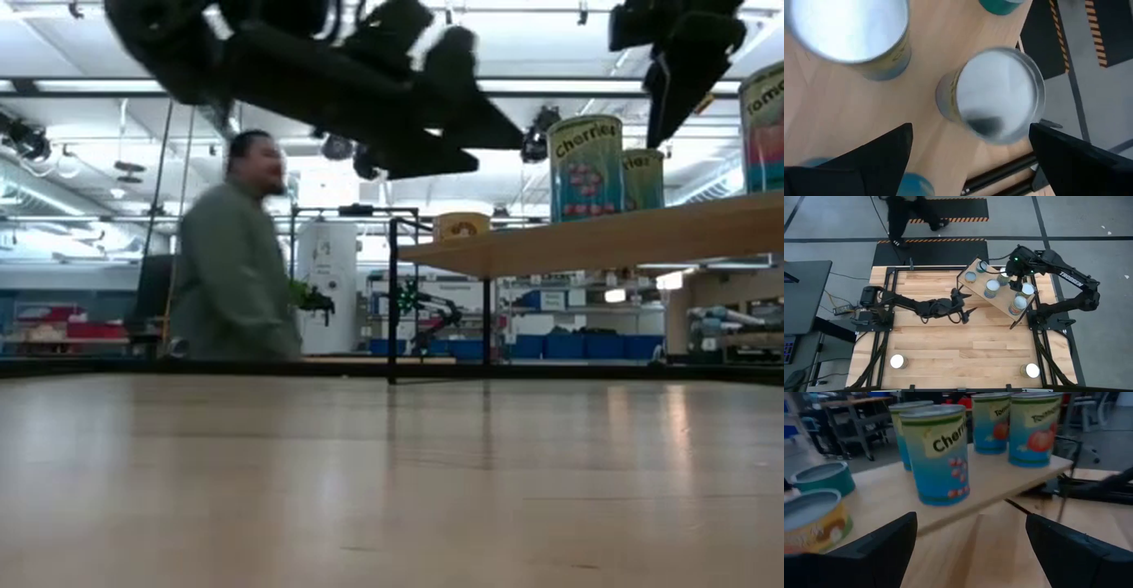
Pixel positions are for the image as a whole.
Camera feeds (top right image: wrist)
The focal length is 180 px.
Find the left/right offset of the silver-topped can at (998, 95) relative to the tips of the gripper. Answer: right: 1.9 centimetres
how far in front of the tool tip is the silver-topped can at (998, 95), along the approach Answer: 2.6 centimetres
